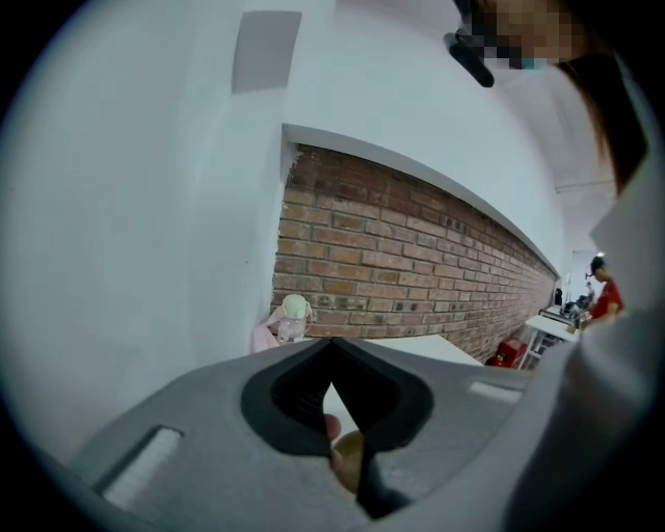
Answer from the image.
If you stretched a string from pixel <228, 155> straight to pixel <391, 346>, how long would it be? 77.9 cm.
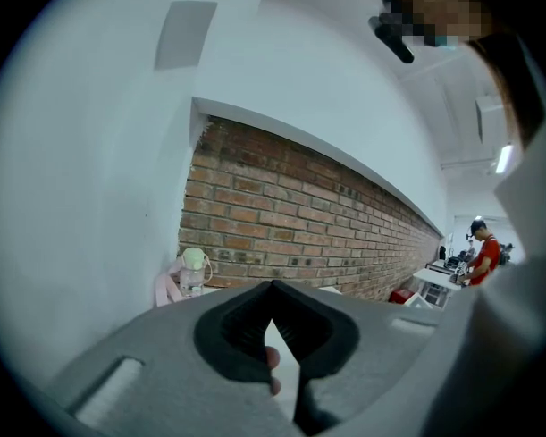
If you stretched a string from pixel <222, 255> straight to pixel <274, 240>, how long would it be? 22.7 cm.
